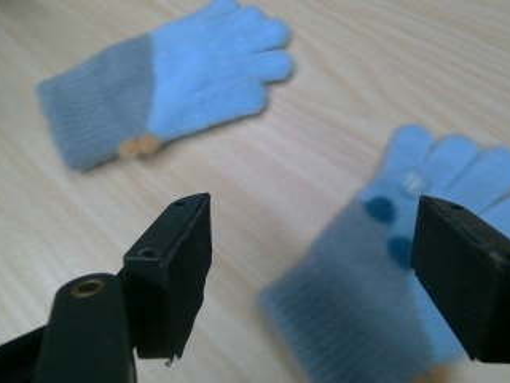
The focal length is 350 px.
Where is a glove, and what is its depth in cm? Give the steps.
Pixel: (176, 82)
Edges: (51, 130), (288, 35)
Apparent size = sqrt((288 - 51)**2 + (130 - 35)**2) = 255 px
Physical size ~ 13.3 cm
Distance from the camera = focal length * physical size / apparent size = 350 * 13.3 / 255 = 18.3 cm
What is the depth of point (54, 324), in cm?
5.4
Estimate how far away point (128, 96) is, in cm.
17.7
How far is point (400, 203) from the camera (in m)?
0.147
